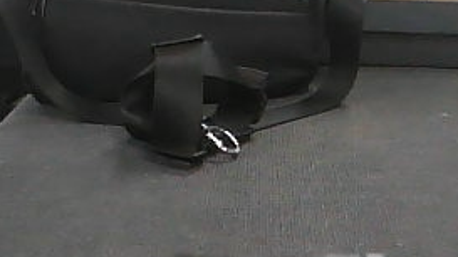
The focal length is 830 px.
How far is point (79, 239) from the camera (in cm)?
50.9
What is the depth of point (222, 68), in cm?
68.6
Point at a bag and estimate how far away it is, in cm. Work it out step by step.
Location: (108, 56)
Endpoints: (3, 24), (356, 64)
Apparent size = sqrt((356 - 3)^2 + (64 - 24)^2) = 355 px
Actual size ≈ 31.8 cm
Depth = focal length * actual size / apparent size = 830 * 31.8 / 355 = 74.3 cm
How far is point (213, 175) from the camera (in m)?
0.610
